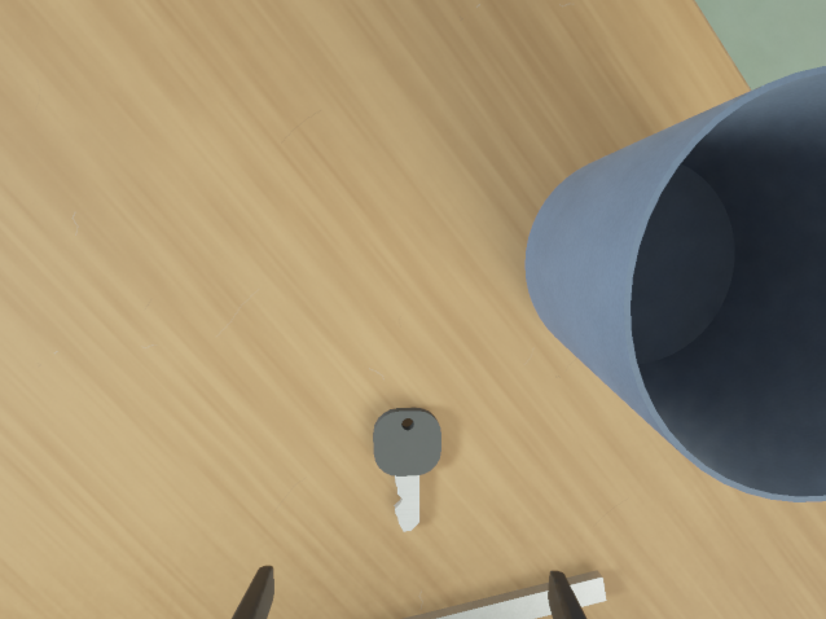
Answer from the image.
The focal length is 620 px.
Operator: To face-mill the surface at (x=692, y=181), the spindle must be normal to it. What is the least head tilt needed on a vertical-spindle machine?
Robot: 0°
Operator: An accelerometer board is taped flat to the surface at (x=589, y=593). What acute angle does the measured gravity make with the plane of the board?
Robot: 90°
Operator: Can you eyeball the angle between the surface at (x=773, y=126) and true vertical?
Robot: 5°
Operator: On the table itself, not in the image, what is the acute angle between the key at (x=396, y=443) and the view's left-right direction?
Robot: 90°
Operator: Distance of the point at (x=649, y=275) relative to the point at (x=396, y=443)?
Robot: 3.8 in
